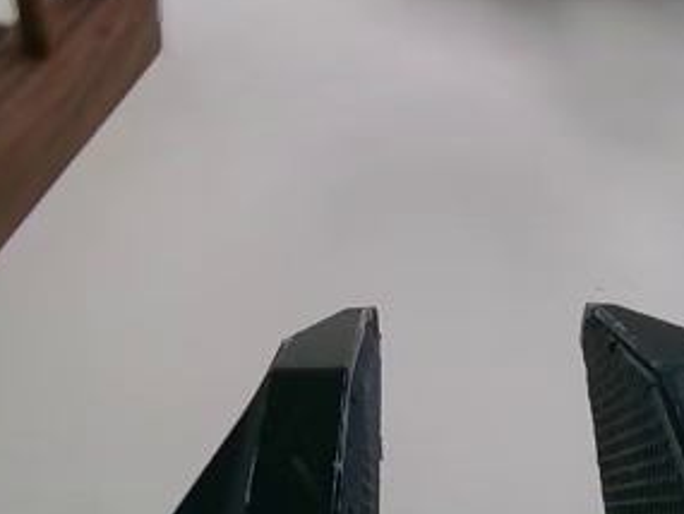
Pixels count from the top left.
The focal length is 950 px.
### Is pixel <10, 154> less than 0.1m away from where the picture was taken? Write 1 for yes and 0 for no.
0

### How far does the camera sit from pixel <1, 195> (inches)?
7.4in

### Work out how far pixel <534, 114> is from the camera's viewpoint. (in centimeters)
24.4cm

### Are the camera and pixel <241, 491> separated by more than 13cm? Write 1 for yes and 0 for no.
0

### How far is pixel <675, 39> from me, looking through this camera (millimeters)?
284mm

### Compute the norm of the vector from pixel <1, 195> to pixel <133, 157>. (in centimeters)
3.6cm

